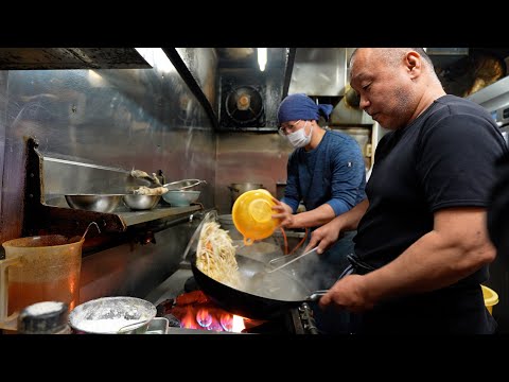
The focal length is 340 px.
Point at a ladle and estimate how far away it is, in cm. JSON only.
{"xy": [264, 273], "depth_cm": 128.1}
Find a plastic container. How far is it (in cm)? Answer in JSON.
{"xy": [255, 215], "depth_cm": 123.7}
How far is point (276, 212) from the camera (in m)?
1.247
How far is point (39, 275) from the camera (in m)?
0.621
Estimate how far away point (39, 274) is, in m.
0.620
